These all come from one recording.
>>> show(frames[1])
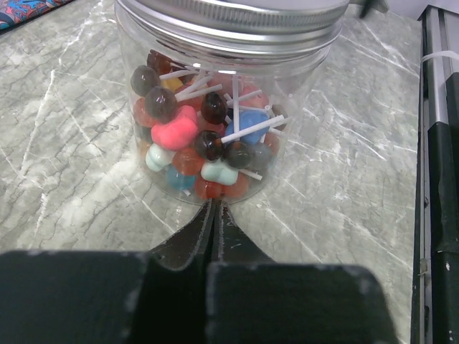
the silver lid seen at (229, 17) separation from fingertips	9.5 cm.
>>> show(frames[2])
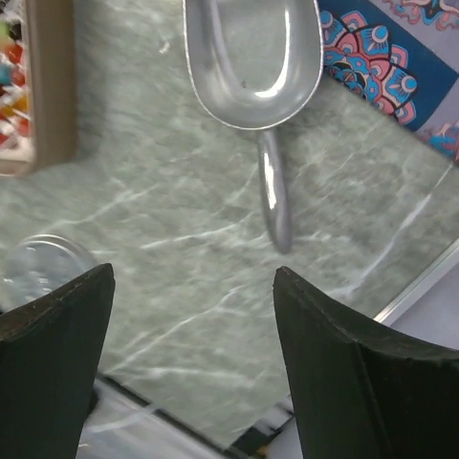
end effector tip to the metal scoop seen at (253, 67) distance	17.6 cm.
